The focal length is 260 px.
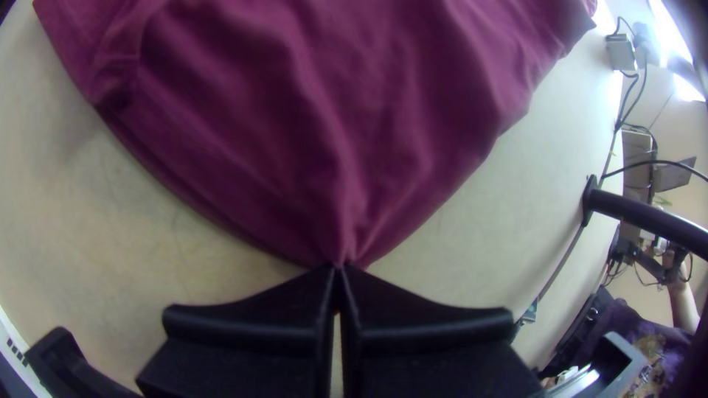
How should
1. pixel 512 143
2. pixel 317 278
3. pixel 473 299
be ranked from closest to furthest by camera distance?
1. pixel 317 278
2. pixel 512 143
3. pixel 473 299

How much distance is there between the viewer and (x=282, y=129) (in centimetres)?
10.0

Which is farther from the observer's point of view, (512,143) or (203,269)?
(512,143)

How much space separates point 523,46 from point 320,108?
0.153 metres

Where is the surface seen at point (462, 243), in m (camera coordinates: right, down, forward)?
(0.077, 0.024, 0.141)

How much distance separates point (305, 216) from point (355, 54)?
0.250 feet

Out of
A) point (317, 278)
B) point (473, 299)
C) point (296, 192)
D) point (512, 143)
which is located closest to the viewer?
point (317, 278)

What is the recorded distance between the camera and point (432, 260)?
5.43 inches

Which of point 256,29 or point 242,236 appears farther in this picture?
point 242,236

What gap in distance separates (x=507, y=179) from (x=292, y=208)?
136 millimetres

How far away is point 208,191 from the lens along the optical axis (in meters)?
0.099

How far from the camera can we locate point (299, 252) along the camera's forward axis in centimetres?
11.3

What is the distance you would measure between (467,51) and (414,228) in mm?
99

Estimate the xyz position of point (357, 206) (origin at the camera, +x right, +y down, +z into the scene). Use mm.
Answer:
(9, 1, 110)

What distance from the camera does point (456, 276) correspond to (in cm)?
14.6

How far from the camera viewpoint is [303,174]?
10.3cm

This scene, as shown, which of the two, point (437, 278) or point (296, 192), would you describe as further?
point (437, 278)

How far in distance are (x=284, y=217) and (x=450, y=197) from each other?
89mm

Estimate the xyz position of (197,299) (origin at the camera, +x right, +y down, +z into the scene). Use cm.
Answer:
(-7.2, 4.9, 11.0)

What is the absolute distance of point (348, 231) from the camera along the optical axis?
0.108m

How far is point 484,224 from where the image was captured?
0.467ft

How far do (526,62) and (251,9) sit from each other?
0.169 metres

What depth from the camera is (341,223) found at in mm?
104
